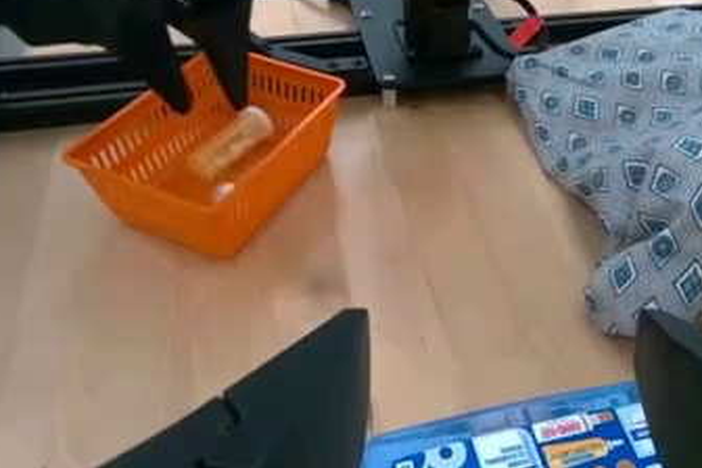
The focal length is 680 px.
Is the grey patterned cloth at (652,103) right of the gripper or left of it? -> I'd say right.
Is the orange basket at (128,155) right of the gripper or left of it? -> I'd say left.
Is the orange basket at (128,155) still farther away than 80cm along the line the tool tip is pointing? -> No.
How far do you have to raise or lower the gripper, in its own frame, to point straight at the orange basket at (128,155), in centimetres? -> Move 5.5cm down.
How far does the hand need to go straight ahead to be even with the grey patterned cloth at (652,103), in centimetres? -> It's 37.7cm.
